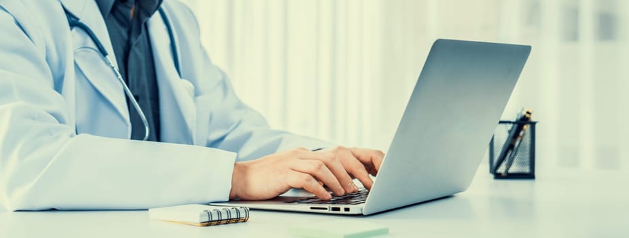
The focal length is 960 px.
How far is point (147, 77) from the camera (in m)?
1.757
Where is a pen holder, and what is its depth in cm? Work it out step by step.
Pixel: (514, 155)
Edge pixels: (509, 178), (517, 121)
Size in pixels = sqrt((517 - 509)^2 + (178 - 121)^2) = 58 px
Physical size: about 9.6 cm
Depth = focal length * physical size / size in pixels = 960 * 9.6 / 58 = 158.9 cm
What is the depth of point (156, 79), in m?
1.768
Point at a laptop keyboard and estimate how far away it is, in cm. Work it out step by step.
Pixel: (335, 198)
Edge pixels: (284, 202), (366, 196)
Size in pixels = sqrt((366 - 284)^2 + (202 - 196)^2) = 82 px
Physical size: about 10.5 cm
Depth = focal length * physical size / size in pixels = 960 * 10.5 / 82 = 122.9 cm
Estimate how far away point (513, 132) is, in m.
1.576
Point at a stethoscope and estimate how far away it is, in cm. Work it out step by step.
Pixel: (109, 60)
Edge pixels: (64, 9), (149, 131)
Size in pixels = sqrt((149 - 64)^2 + (131 - 9)^2) = 149 px
Physical size: about 22.8 cm
Depth = focal length * physical size / size in pixels = 960 * 22.8 / 149 = 146.9 cm
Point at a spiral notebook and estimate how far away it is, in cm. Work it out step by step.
Pixel: (200, 214)
Edge pixels: (149, 213), (248, 215)
Size in pixels = sqrt((248 - 149)^2 + (215 - 213)^2) = 99 px
Physical size: about 11.2 cm
Depth = focal length * physical size / size in pixels = 960 * 11.2 / 99 = 108.6 cm
